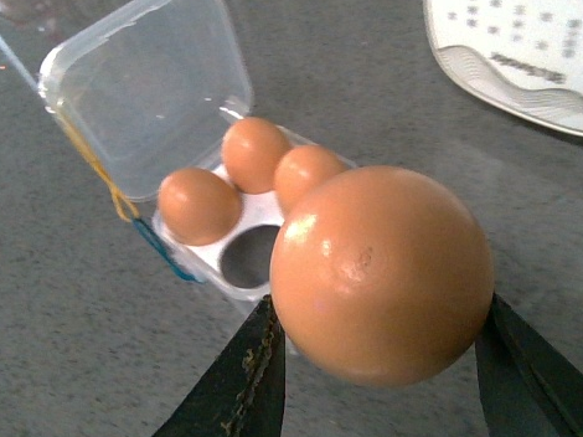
The z-distance from the camera to pixel (30, 164) is 42.9 cm.
Going straight from pixel (321, 250) to pixel (253, 286) covers 17.3 cm.
The segment joining pixel (30, 164) and pixel (460, 57) has a length of 35.4 cm.
The distance from the camera to pixel (321, 250) is 8.2 cm.
From the camera's viewpoint, the closer of pixel (258, 430) and pixel (132, 302) is pixel (258, 430).
Seen from the camera, of pixel (460, 57) and pixel (253, 286) the further one is pixel (460, 57).
Pixel (581, 427) appears at a camera distance of 6.3 cm.
